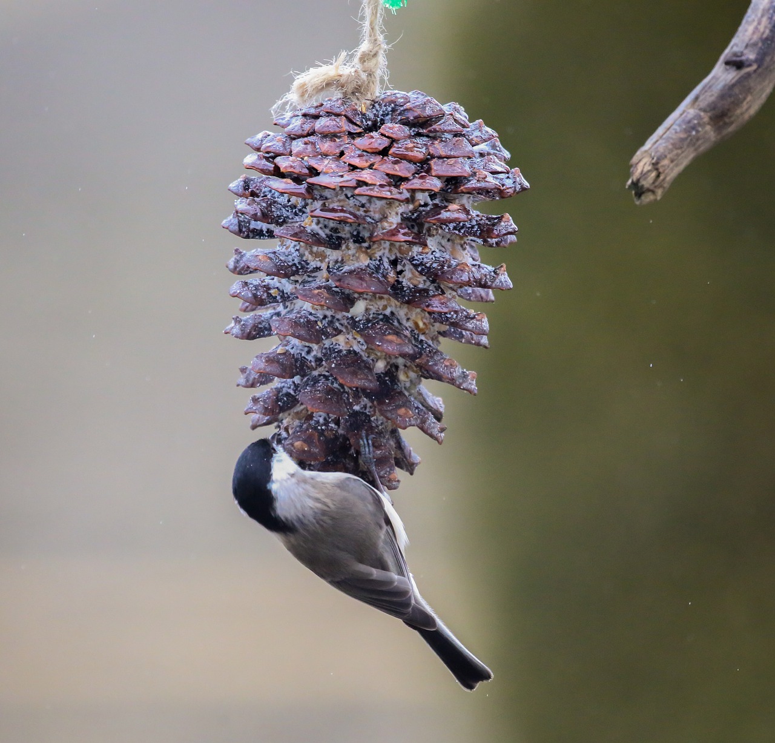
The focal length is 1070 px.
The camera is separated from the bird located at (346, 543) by 37.3 cm.
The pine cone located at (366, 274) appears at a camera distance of 31.8 cm.
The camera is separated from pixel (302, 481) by 35.5 cm.
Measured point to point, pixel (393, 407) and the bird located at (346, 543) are 6.9 cm apart.
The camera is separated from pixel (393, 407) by 32.7 cm.
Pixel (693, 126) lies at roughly 32.7 cm from the camera.
